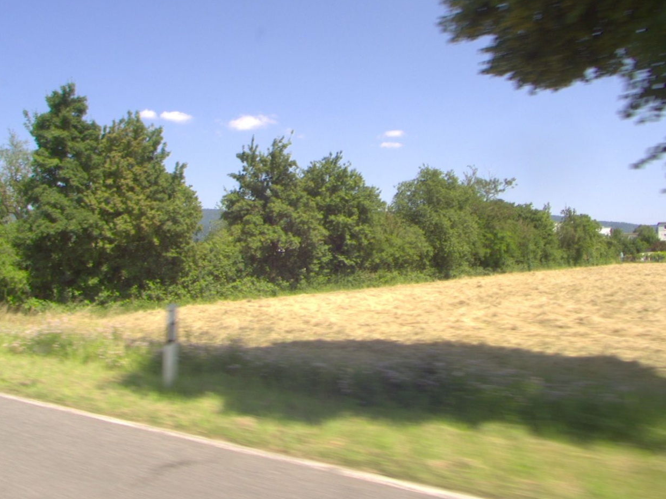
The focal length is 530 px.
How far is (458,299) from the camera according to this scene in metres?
32.8

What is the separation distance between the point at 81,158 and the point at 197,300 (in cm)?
1060

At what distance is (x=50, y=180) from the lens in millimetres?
24508

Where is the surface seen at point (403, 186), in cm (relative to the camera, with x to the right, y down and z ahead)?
(756, -648, 5728)

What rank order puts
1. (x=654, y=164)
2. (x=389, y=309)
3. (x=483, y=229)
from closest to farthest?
(x=654, y=164), (x=389, y=309), (x=483, y=229)

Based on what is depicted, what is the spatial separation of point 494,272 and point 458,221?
1525cm

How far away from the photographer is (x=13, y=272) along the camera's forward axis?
22875 millimetres

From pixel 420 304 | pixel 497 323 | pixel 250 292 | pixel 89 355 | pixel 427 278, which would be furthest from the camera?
pixel 427 278

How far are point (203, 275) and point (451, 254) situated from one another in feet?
94.6

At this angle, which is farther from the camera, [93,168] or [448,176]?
[448,176]

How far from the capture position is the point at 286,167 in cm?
3746

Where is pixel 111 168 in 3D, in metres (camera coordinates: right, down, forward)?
(-10.82, -3.81, 25.40)

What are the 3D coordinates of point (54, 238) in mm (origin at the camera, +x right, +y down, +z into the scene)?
(-12690, -477, 23426)

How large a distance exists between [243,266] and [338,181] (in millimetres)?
11575

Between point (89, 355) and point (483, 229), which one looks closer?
point (89, 355)

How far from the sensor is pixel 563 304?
2761 centimetres

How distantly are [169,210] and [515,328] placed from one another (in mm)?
18737

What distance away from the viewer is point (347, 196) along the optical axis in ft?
135

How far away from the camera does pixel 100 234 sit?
81.1 feet

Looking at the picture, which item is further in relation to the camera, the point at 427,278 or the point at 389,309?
the point at 427,278

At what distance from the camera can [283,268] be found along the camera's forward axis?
3906cm

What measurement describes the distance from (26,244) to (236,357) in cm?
2389

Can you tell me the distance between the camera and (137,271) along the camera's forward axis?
28.5m
